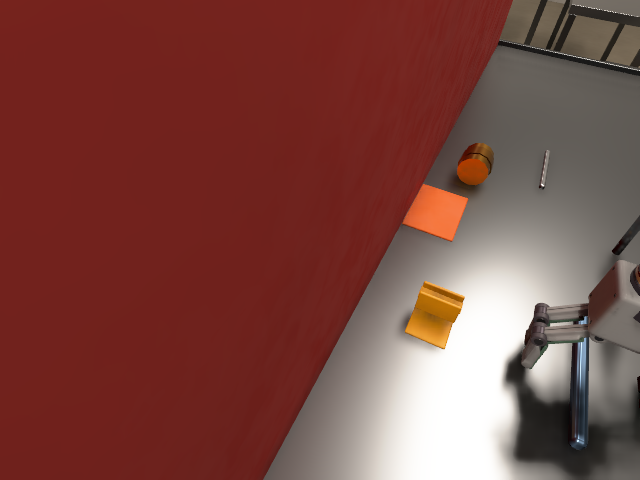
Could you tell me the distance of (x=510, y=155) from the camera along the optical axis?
826mm

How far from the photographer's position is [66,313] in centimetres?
9.8

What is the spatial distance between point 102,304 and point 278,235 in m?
0.102

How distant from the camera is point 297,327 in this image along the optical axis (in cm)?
29.7

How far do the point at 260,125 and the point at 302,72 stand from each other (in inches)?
1.27

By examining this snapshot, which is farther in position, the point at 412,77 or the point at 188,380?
the point at 412,77

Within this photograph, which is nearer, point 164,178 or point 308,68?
point 164,178

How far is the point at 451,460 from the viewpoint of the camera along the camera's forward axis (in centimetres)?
40.4

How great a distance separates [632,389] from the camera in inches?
18.64

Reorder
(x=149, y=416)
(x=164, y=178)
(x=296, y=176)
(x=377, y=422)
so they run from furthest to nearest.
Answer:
(x=377, y=422) > (x=296, y=176) > (x=149, y=416) > (x=164, y=178)

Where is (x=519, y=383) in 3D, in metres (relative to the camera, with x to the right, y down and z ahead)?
(0.223, 0.161, 0.469)

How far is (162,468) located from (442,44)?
426 mm

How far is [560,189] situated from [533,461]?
512 mm

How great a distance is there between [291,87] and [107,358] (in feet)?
0.366

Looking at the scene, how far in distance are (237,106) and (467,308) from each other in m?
0.481

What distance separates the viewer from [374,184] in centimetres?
36.3

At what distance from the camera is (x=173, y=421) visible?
0.169 meters

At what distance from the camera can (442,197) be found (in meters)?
0.703

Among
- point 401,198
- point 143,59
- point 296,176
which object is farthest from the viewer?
point 401,198

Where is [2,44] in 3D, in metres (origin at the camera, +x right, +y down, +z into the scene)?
(-0.050, -0.031, 0.066)

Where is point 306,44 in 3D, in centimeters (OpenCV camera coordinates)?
(-0.5, -7.4, 15.8)

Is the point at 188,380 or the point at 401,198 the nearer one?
the point at 188,380

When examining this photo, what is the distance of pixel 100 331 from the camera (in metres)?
0.110
